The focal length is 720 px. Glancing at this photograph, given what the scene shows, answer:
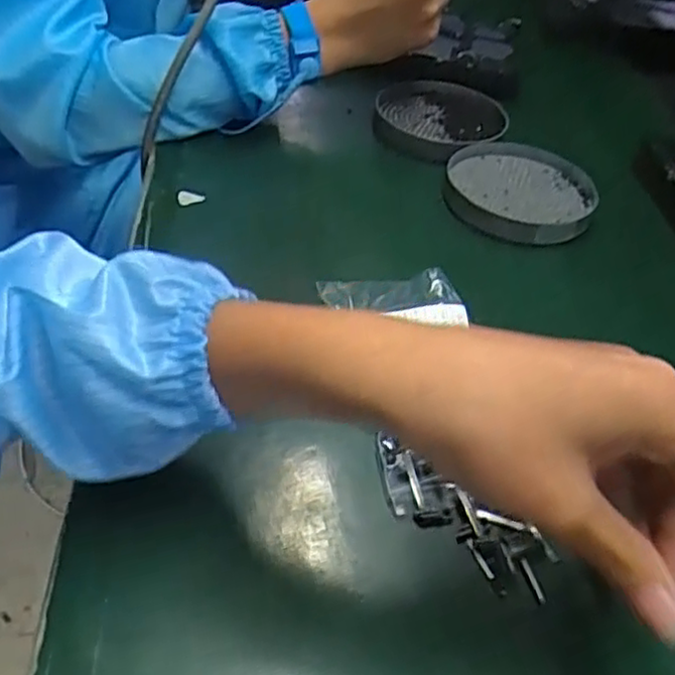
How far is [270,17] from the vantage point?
55.8 cm

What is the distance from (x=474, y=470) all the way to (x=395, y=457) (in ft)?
0.43

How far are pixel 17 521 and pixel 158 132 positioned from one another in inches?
30.66

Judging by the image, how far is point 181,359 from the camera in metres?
0.25

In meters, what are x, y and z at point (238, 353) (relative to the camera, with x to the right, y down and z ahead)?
(-0.034, 0.005, 0.248)

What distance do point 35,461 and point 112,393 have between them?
105.2cm

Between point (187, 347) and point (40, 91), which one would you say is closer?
point (187, 347)

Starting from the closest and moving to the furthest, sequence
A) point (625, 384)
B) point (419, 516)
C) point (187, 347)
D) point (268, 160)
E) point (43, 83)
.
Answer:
point (625, 384)
point (187, 347)
point (419, 516)
point (43, 83)
point (268, 160)

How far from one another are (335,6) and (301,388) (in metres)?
0.43

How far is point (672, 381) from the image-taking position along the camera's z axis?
0.737 ft

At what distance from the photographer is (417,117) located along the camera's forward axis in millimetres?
630

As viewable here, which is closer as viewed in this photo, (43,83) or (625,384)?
(625,384)

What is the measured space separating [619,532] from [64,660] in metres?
0.21

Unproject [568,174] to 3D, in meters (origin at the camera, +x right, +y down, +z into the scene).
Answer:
(0.184, -0.130, 0.575)

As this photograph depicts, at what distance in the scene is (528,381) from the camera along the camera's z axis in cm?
22.2

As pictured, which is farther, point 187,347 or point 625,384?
point 187,347

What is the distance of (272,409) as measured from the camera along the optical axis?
260 mm

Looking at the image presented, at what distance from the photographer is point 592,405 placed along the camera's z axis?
21.8cm

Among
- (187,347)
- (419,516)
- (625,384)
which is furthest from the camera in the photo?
(419,516)

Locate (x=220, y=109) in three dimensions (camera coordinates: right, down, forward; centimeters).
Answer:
(-9.4, -18.2, 57.5)

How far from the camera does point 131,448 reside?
280 mm

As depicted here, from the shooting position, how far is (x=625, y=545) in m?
0.24
